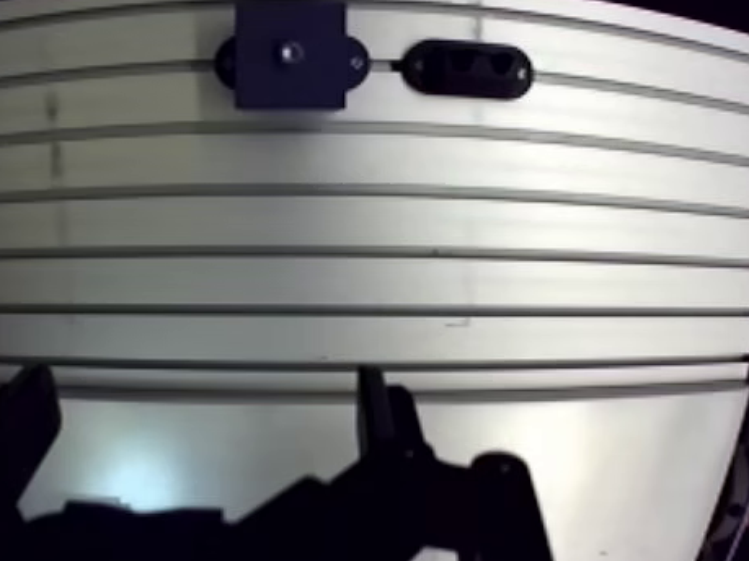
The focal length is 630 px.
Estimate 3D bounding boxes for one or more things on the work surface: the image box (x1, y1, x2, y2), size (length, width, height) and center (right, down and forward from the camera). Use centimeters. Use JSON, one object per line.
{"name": "black oval plastic part", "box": [397, 39, 535, 99], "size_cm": [10.6, 4.3, 4.0], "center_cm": [7.6, -16.2, 46.1]}

